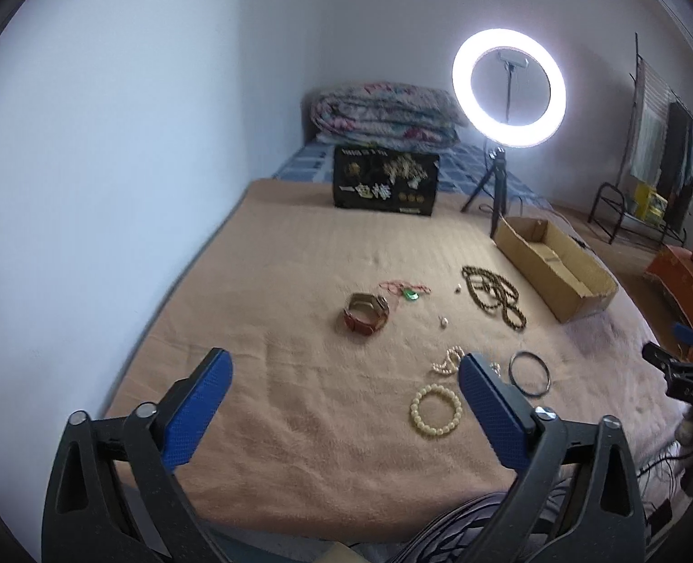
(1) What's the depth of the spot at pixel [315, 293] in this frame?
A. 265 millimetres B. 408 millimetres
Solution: B
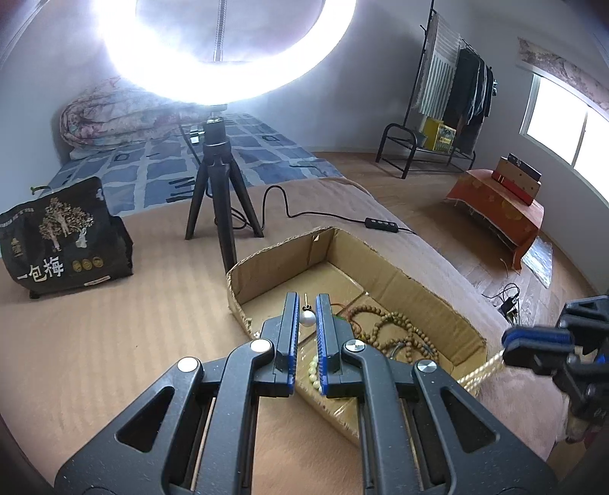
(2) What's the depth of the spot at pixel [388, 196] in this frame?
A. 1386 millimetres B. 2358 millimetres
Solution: A
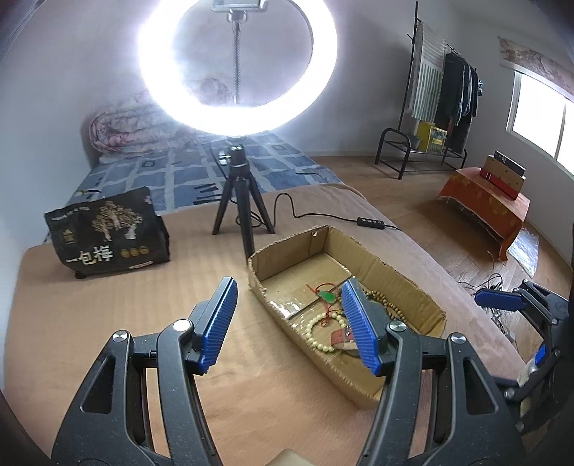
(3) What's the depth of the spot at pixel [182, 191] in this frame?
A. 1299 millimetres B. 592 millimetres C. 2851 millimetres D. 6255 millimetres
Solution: B
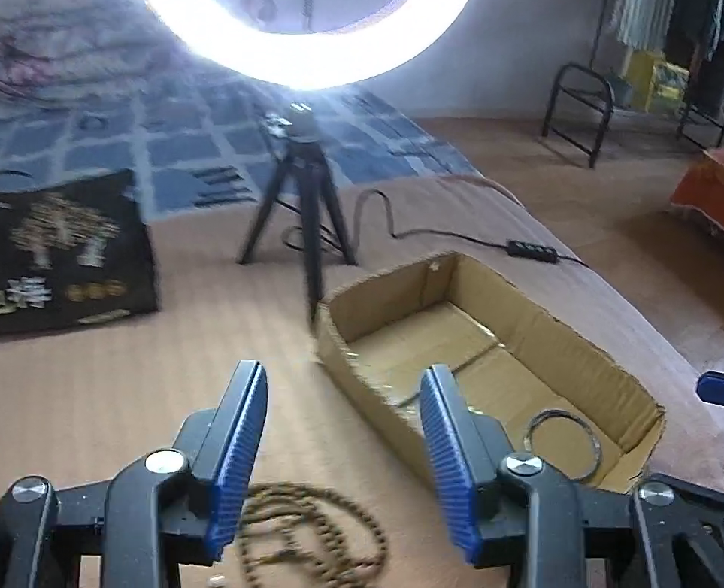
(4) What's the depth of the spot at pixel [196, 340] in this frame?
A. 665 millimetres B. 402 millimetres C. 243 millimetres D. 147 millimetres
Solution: B
